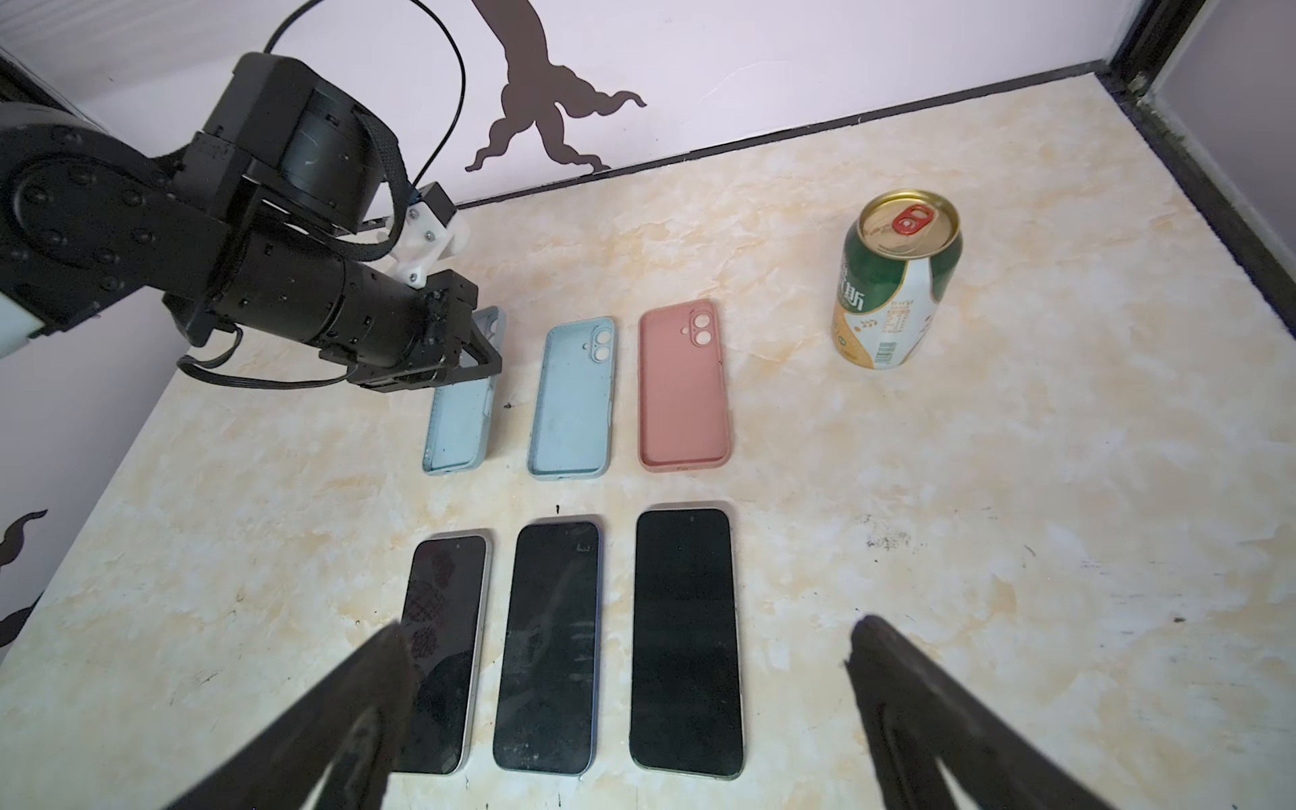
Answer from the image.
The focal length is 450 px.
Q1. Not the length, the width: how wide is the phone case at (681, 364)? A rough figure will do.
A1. About 0.07 m.

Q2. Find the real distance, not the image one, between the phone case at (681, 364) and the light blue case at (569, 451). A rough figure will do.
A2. About 0.12 m.

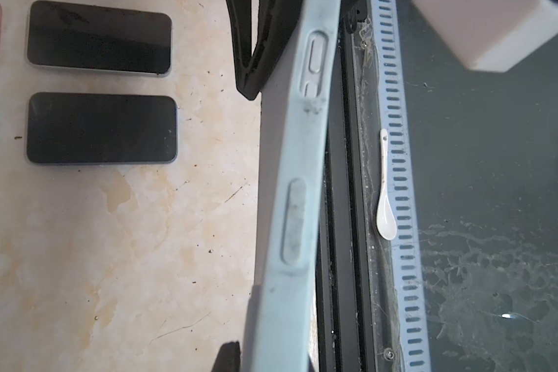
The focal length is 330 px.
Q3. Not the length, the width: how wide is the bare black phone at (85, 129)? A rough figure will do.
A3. About 0.07 m.

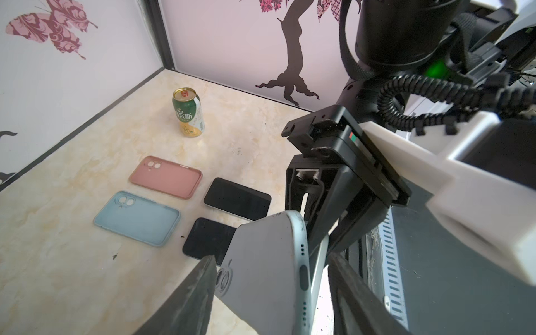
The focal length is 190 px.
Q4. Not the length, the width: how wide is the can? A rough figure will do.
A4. About 0.06 m.

